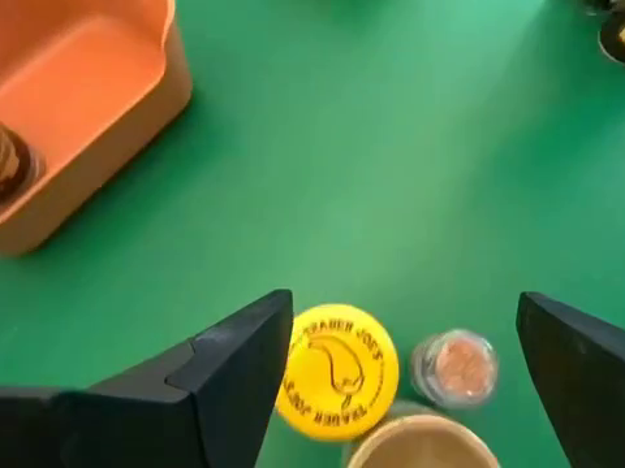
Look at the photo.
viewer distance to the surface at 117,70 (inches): 12.7
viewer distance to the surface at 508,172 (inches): 11.2
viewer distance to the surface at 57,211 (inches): 10.9
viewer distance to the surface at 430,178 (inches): 11.3
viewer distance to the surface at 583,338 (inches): 2.9
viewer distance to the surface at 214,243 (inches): 11.2
